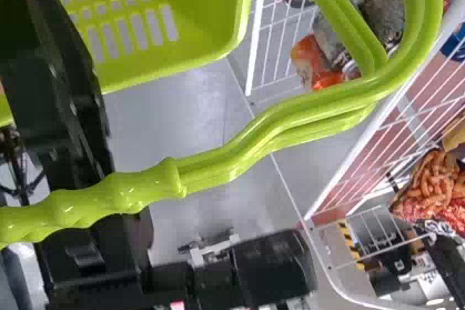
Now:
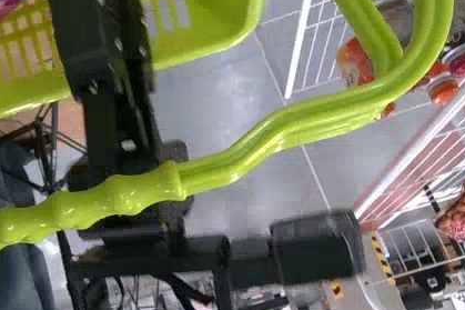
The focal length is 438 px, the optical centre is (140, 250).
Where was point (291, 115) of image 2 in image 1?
moved
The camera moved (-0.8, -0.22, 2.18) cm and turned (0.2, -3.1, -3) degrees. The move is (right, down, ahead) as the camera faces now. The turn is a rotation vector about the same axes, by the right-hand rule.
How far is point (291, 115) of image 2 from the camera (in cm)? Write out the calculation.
Same point in image 1: it moved, so can't triangulate
Depth ≈ 17.9 cm
